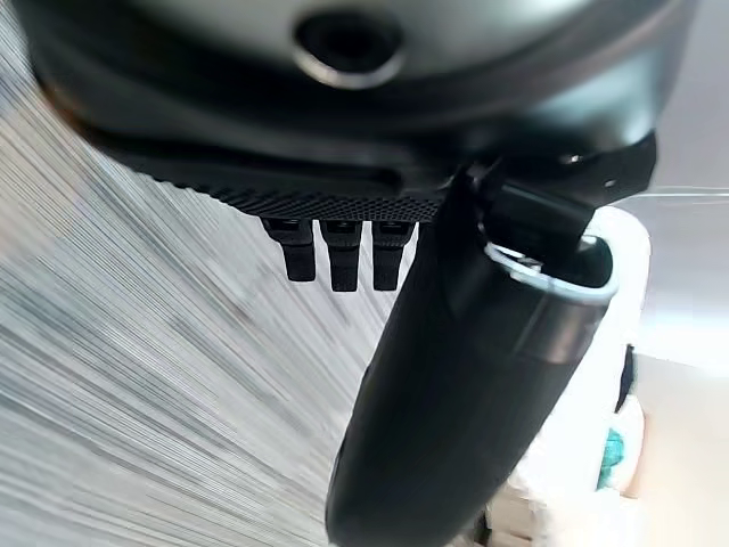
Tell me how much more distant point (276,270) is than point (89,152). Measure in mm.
~183 millimetres
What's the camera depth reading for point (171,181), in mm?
~64 millimetres
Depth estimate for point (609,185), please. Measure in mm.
~62 millimetres
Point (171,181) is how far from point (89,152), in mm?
~405 millimetres
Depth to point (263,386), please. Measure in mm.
~565 millimetres
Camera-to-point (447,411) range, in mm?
~62 millimetres
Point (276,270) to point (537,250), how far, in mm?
~508 millimetres
